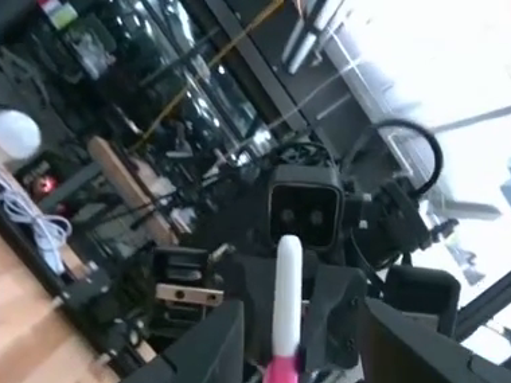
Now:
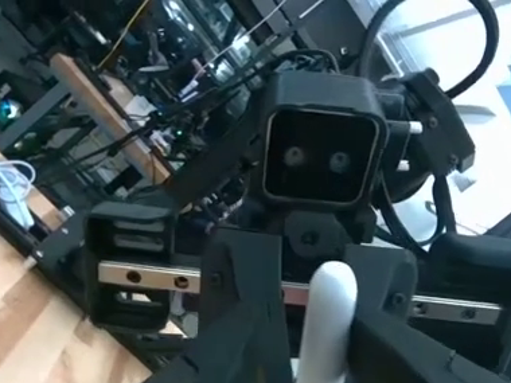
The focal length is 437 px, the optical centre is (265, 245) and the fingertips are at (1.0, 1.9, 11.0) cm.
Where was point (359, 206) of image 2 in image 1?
[333, 249]
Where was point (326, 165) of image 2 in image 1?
[308, 220]
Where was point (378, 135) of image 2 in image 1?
[339, 199]
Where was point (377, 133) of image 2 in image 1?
[338, 198]
